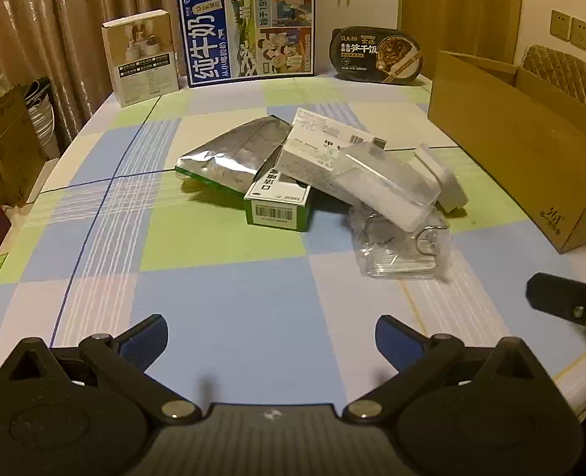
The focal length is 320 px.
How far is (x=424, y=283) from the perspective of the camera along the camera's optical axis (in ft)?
0.822

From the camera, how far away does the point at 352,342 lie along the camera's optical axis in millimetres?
209

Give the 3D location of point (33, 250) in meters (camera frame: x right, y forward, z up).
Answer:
(-0.287, 0.265, -0.012)

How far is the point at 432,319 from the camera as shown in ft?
0.733

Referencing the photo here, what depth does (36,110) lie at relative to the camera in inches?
41.79

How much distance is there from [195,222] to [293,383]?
179 millimetres

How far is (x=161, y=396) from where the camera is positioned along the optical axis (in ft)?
0.203

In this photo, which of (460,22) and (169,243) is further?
(460,22)

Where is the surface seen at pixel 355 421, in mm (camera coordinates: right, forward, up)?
(14, 58, -39)

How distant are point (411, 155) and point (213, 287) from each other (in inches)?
12.16

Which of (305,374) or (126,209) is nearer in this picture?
(305,374)

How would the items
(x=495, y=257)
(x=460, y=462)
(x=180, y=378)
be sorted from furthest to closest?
(x=495, y=257) > (x=180, y=378) > (x=460, y=462)

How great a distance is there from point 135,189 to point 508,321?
0.411 m

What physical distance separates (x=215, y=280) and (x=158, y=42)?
52.7 cm

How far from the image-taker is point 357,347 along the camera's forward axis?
206mm

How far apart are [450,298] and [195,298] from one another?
0.681 feet

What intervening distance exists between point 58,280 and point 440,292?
345mm

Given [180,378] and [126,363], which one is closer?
[126,363]

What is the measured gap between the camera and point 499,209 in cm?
32.7

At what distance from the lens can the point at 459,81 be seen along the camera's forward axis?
0.367 metres

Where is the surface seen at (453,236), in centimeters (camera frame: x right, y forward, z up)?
(16.5, 29.5, 0.2)

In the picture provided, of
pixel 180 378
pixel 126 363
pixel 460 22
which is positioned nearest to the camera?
pixel 126 363

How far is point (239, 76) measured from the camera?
0.601 m
